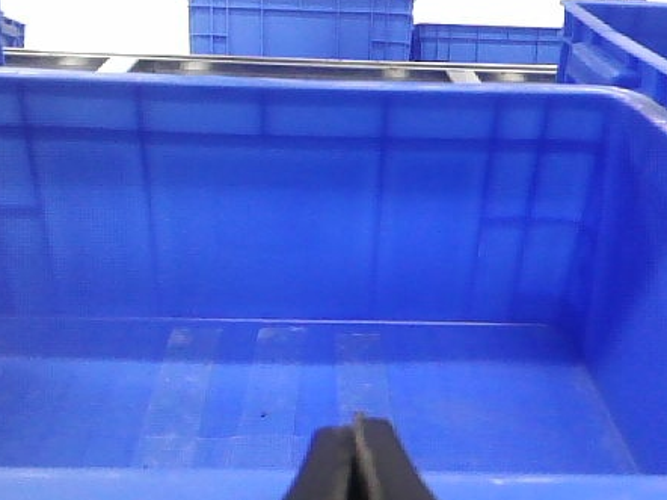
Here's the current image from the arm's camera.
Query: How far is the point at <491, 41> located from the box at <239, 499>, in metres? No need to be exact. Return JSON.
Result: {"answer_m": 1.12}
Query: Camera distance of the point at <462, 147>, in metres? No need to be exact. Return JSON.
Result: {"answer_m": 0.42}
Query: Which is closer: the box at <239, 499>, the point at <213, 9>? Return JSON.
Result: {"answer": "box at <239, 499>"}
